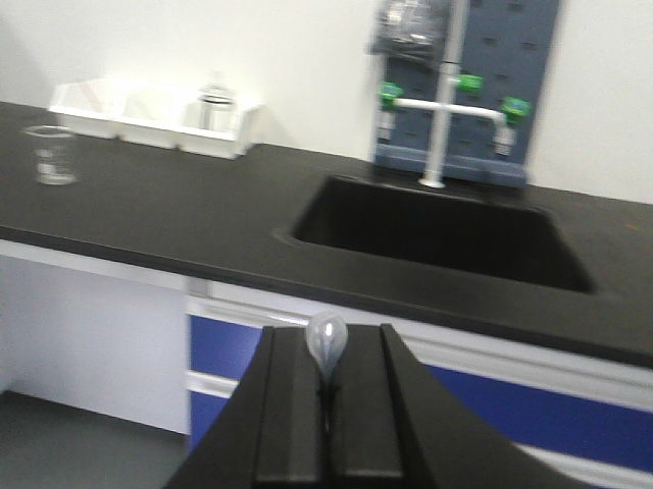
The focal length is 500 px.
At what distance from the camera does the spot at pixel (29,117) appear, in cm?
139.4

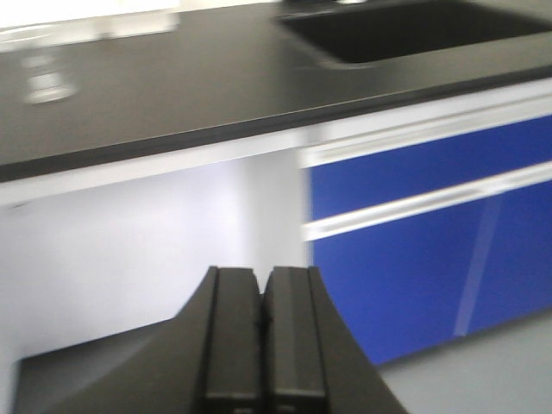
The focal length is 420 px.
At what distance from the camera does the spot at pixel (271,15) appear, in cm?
99.0

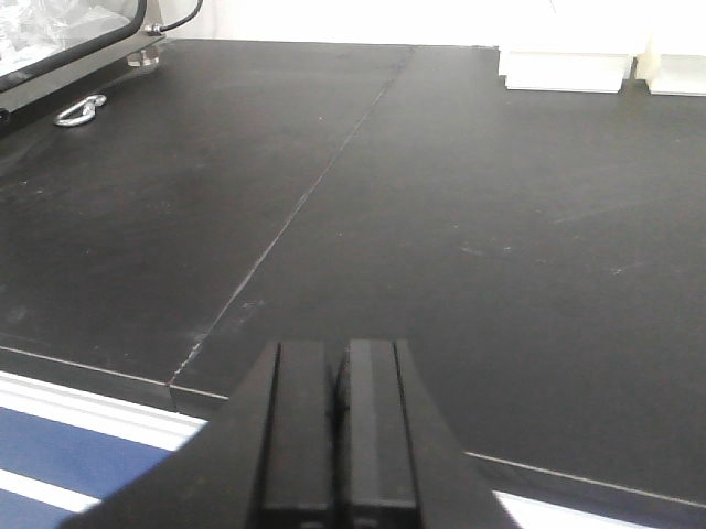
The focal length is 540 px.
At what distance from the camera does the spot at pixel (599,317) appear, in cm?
33.2

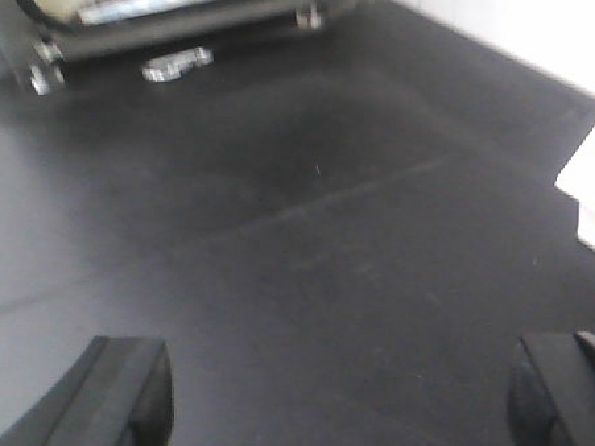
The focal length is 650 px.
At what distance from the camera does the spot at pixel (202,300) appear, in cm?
48.9

